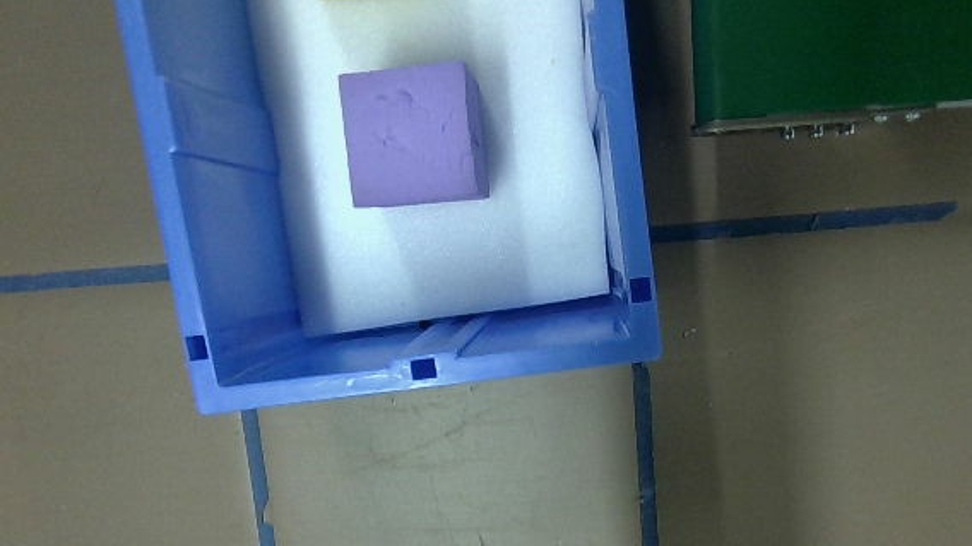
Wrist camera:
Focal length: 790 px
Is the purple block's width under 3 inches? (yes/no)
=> yes
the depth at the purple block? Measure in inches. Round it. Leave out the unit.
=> 15
